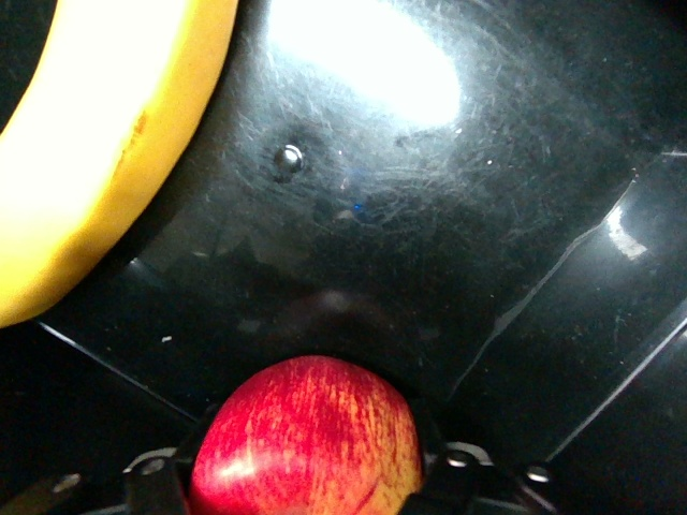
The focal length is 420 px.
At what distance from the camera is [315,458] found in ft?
0.347

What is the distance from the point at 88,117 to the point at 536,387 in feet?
0.550

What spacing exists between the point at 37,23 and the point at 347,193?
0.374ft

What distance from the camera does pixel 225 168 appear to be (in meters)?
0.143

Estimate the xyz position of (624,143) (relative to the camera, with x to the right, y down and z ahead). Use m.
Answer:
(0.088, -0.038, 0.131)

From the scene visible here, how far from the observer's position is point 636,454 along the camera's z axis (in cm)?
13.5

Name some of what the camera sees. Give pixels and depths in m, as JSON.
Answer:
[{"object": "apple", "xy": [306, 433], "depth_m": 0.110}]

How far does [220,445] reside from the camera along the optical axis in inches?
4.36

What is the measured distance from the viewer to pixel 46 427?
0.466 ft

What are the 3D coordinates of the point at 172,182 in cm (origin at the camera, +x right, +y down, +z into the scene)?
(-6.1, -2.8, 14.4)

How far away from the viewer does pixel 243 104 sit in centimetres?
13.6

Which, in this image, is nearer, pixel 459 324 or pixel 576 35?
pixel 576 35

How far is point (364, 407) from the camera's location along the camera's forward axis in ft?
0.400

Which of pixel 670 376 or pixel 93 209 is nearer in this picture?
pixel 93 209

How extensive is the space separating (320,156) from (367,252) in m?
0.037

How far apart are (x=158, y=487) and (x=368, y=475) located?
5.1 centimetres

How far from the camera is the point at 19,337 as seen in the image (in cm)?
15.8

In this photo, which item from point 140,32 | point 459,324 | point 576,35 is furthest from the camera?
point 459,324
